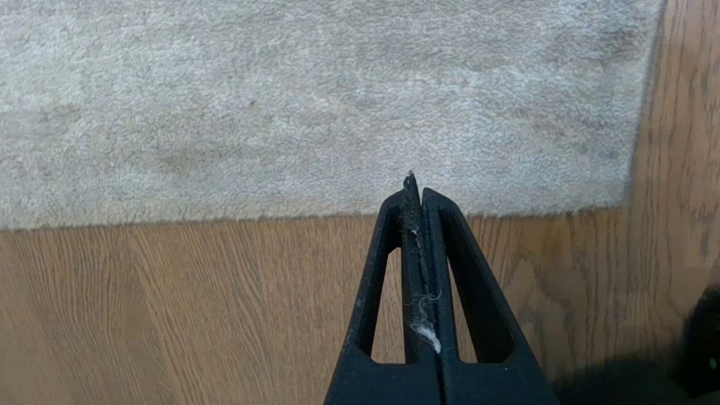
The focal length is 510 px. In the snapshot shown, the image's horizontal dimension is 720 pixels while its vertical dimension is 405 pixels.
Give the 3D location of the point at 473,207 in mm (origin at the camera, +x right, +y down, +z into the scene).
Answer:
(105, 5, 469)

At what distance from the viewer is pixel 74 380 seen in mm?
609

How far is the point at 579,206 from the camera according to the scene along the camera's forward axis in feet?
1.515

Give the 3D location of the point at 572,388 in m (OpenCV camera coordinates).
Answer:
(0.244, 0.213, 0.566)

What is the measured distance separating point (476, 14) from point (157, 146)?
30.3cm

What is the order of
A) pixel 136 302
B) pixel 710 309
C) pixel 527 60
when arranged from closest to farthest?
1. pixel 527 60
2. pixel 710 309
3. pixel 136 302

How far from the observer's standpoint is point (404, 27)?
0.426 meters

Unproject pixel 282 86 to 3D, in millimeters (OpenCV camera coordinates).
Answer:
(-66, -100, 450)

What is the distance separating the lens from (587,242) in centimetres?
50.2

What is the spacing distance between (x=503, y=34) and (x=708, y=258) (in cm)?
31.3

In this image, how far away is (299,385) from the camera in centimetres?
58.7

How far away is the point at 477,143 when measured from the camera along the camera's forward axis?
452mm

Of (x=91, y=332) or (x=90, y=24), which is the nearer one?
(x=90, y=24)

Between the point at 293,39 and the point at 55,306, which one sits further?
the point at 55,306

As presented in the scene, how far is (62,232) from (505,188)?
444 millimetres

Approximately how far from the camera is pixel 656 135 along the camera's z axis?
458 mm

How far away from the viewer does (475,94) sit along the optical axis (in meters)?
0.439

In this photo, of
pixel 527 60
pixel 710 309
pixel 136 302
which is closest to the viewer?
pixel 527 60

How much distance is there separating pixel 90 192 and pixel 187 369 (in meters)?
0.231

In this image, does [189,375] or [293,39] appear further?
[189,375]

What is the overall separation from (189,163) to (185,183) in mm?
21

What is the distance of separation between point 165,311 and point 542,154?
42.2 centimetres

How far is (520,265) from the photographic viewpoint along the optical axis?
51.7 cm
